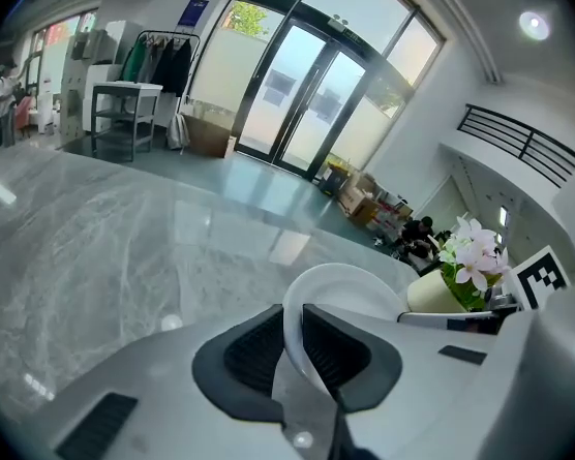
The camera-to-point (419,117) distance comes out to 199 cm.
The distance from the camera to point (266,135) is 239 cm.
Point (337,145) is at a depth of 261 cm.
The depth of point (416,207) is 340 cm.
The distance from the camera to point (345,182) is 278 cm.
